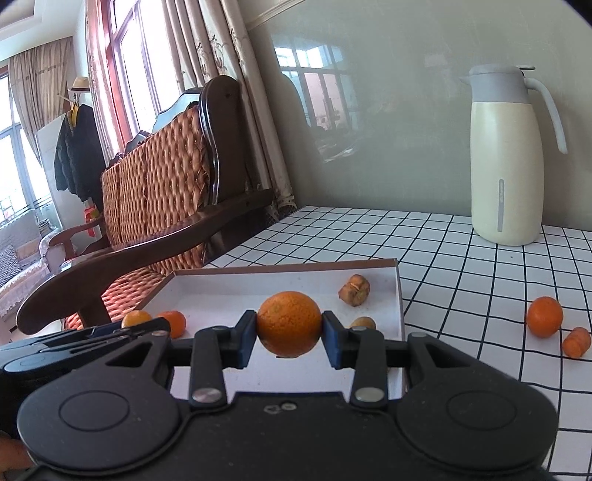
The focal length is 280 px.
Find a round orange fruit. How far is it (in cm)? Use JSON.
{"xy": [288, 319], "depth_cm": 12.4}
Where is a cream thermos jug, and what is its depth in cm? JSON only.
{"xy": [506, 147], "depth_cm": 27.3}
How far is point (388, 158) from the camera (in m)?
0.544
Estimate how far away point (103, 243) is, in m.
1.665
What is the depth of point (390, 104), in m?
0.483
